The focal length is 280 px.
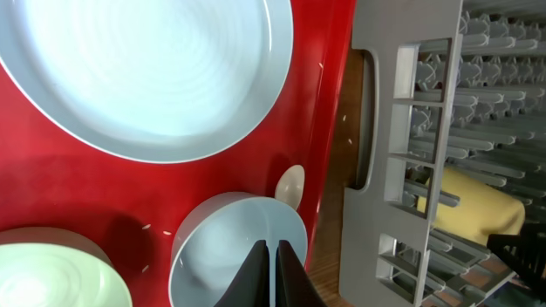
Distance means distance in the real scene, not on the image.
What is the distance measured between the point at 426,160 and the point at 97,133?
0.260 metres

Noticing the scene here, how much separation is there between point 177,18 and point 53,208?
0.508ft

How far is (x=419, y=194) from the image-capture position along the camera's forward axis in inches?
10.77

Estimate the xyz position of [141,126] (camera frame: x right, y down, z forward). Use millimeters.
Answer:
(-94, -20, 203)

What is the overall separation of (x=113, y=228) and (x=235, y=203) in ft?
0.308

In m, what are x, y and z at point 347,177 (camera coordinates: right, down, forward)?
(0.087, 0.028, 0.329)

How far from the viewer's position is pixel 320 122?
281 mm

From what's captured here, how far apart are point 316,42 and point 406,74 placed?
0.086 m

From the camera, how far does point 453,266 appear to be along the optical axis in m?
0.343

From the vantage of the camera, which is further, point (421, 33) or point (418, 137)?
point (418, 137)

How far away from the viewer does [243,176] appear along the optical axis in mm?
256

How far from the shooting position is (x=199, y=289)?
0.809ft

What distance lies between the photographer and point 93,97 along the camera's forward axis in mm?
185

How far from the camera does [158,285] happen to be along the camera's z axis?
0.239 metres

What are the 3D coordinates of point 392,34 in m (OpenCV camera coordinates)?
(0.107, -0.106, 0.250)

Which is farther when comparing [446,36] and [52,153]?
[446,36]

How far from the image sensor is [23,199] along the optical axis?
0.181 metres

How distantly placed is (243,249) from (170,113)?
0.144 meters

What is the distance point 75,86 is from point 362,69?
0.259 meters

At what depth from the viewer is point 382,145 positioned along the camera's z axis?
0.278 m

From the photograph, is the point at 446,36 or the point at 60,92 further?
the point at 446,36

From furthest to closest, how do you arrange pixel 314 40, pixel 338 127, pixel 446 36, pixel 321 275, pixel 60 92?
1. pixel 321 275
2. pixel 338 127
3. pixel 314 40
4. pixel 446 36
5. pixel 60 92

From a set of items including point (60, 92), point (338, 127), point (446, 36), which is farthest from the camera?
point (338, 127)
